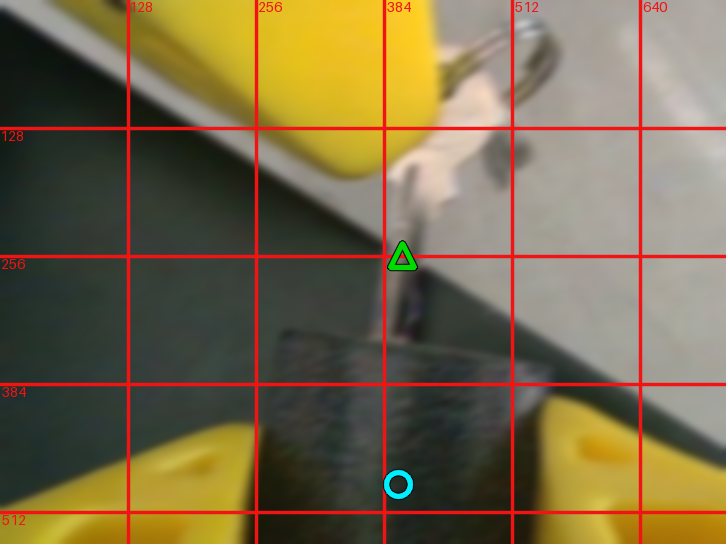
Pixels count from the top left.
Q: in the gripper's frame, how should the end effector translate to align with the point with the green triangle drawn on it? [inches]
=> 0.1 inches to the right, 0.6 inches up
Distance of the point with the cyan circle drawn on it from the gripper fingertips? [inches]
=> 0.4 inches
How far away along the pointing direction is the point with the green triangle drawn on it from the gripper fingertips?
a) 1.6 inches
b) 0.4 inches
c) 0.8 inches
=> c) 0.8 inches
